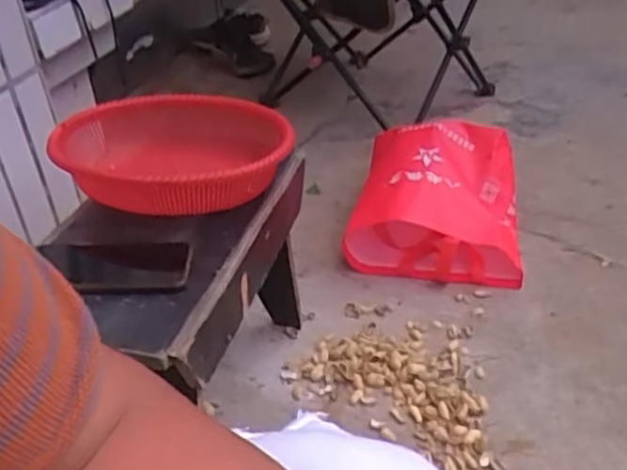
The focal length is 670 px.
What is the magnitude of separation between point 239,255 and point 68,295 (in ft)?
1.582

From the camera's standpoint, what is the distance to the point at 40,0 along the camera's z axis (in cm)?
124.0

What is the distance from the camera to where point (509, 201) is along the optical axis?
1330 mm

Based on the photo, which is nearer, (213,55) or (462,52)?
(462,52)

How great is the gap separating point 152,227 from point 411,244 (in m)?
0.580

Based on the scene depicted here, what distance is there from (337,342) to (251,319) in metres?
0.170

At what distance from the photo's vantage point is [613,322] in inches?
43.57

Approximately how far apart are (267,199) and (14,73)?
50.6 centimetres

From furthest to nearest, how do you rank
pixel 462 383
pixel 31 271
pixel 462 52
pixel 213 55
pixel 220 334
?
pixel 213 55
pixel 462 52
pixel 462 383
pixel 220 334
pixel 31 271

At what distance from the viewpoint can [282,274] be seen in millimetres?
1081

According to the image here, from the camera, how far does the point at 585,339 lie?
106.4 cm

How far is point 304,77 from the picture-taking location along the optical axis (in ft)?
7.755

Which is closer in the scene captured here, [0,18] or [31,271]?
[31,271]

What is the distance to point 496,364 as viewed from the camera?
102.8 centimetres

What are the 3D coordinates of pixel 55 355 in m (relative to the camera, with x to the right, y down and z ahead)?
(-0.089, 0.041, 0.231)

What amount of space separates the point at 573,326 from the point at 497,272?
0.530 ft

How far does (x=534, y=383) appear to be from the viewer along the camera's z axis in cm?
99.1

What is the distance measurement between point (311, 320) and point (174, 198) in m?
0.426

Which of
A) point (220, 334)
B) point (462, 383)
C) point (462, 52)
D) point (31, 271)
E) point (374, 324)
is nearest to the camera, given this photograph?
point (31, 271)

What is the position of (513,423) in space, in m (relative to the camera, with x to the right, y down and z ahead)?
(0.274, 0.258, 0.921)

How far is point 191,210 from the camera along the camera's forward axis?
78.6 centimetres

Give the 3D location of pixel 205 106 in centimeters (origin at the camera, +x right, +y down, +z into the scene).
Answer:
(-15.8, -18.7, 98.0)
